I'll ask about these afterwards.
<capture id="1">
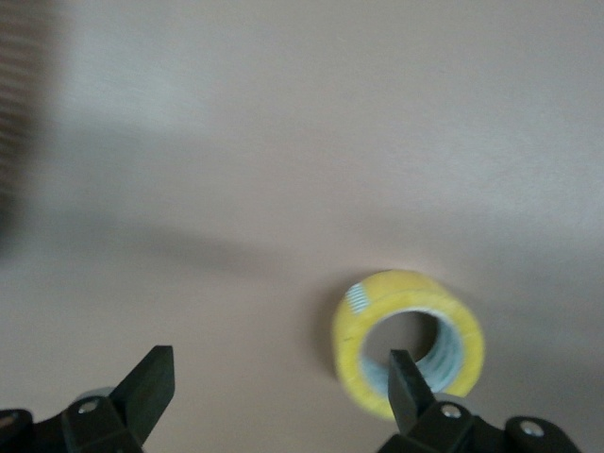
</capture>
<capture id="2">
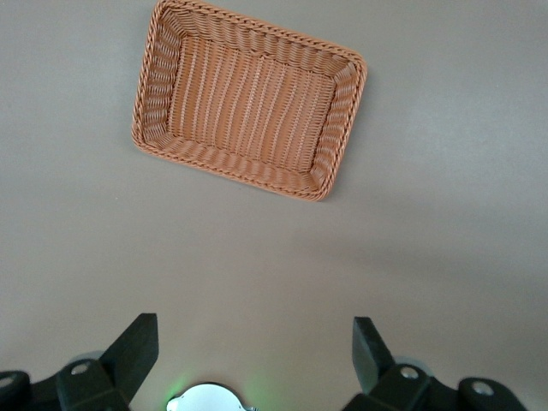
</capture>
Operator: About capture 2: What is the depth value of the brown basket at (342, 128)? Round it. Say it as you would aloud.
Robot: Fifty-three centimetres.
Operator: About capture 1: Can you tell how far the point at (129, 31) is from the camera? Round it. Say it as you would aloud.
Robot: Twenty-eight centimetres.
